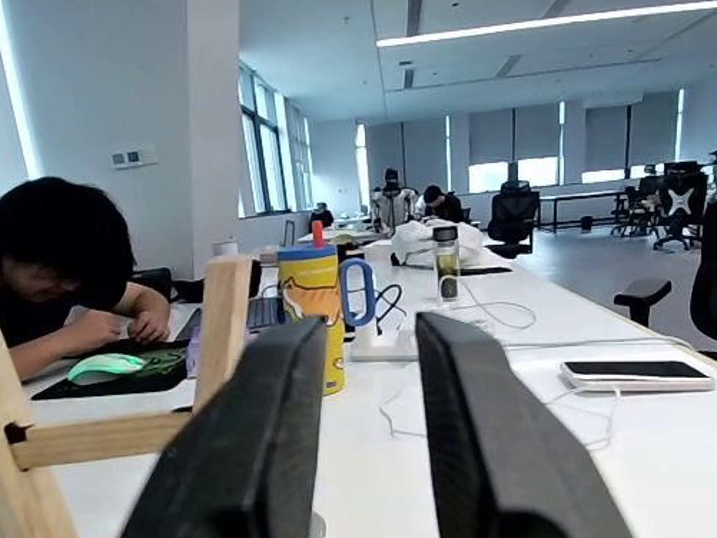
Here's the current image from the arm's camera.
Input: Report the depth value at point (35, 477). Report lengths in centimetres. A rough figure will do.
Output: 24 centimetres.
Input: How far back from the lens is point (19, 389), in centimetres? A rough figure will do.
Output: 25 centimetres.
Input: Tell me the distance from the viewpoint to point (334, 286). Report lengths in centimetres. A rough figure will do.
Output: 59 centimetres.
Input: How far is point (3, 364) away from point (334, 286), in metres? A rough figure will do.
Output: 0.39 metres.
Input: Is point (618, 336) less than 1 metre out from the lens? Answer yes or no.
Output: Yes.
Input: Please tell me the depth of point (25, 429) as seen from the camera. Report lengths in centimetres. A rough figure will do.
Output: 24 centimetres.
